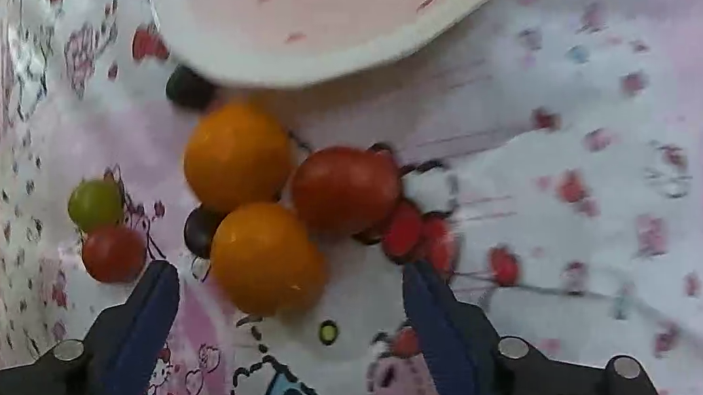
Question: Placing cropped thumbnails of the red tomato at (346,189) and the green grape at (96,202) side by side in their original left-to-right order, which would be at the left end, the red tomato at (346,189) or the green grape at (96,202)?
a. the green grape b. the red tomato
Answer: a

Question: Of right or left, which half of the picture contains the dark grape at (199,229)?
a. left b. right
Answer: a

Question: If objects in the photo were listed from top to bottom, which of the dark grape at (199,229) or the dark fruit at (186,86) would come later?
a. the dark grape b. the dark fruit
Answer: a

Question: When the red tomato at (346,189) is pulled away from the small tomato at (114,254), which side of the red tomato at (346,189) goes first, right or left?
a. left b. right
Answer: b

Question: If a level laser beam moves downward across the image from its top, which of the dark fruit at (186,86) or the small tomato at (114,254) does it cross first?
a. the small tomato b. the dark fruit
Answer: b

